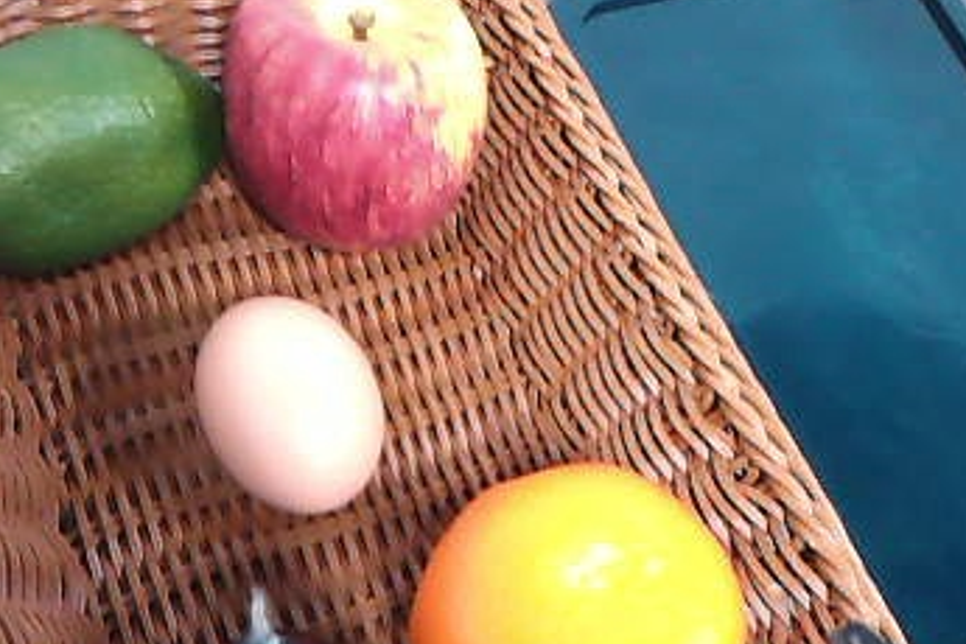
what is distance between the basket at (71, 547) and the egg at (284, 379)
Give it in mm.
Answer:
70 mm.
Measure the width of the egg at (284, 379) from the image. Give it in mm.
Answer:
44 mm.
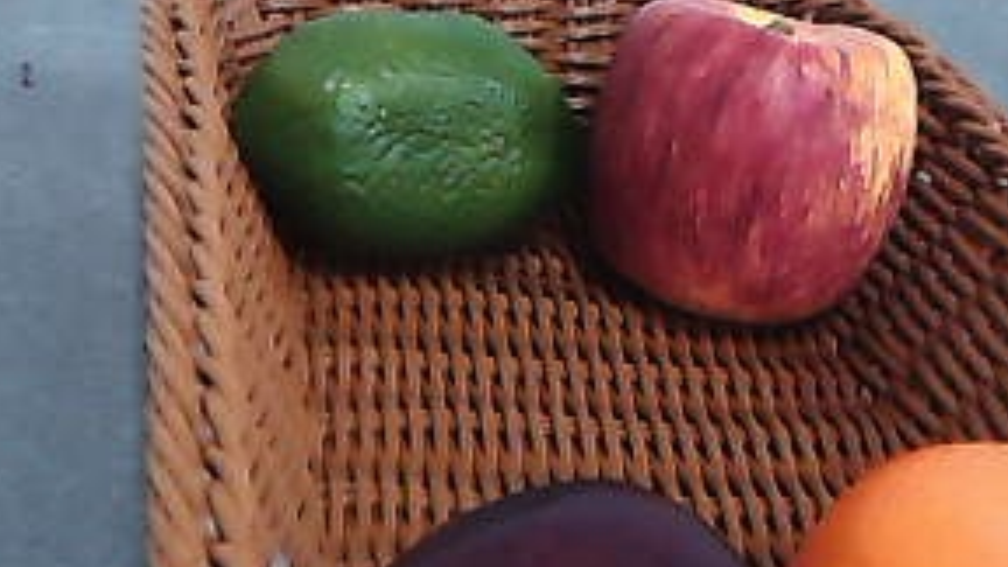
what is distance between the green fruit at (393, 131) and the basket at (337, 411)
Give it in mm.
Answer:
64 mm.
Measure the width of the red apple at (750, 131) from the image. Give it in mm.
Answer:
68 mm.
